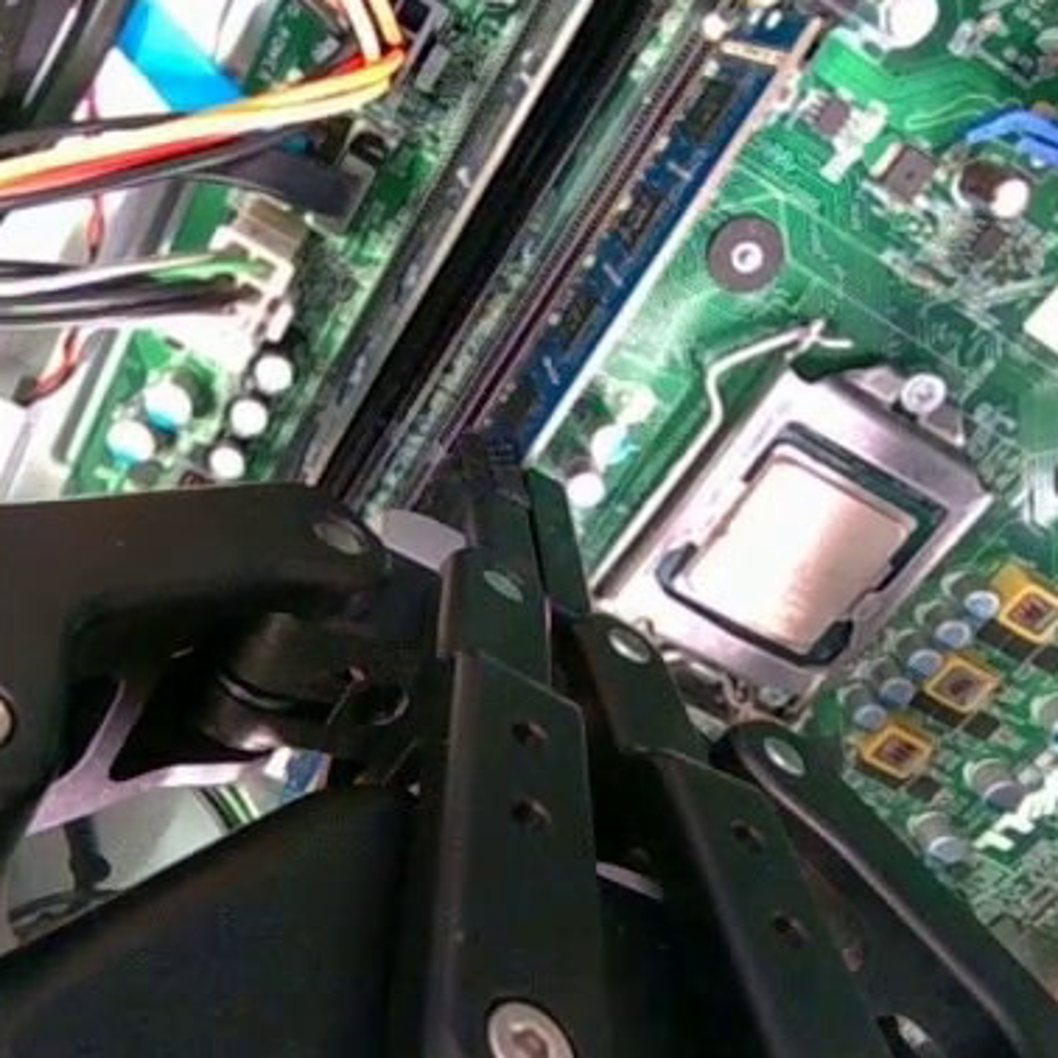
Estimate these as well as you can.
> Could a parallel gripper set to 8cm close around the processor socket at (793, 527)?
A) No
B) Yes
B
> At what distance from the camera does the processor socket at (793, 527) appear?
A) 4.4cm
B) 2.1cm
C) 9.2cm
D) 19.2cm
D
